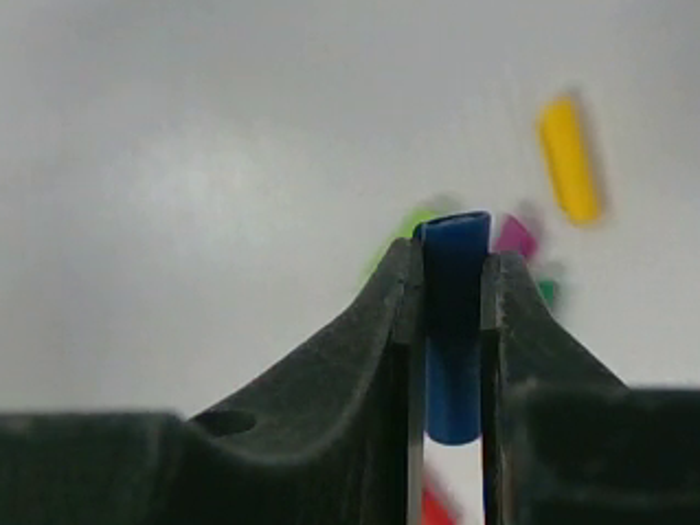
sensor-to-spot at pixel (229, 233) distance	34 cm
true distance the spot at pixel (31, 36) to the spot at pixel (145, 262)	11 cm
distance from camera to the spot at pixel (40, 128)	37 cm
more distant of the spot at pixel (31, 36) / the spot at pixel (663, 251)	The spot at pixel (31, 36)
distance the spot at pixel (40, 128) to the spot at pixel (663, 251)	25 cm
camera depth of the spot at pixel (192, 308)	34 cm
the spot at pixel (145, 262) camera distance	35 cm
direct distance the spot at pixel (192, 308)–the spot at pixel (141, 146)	7 cm
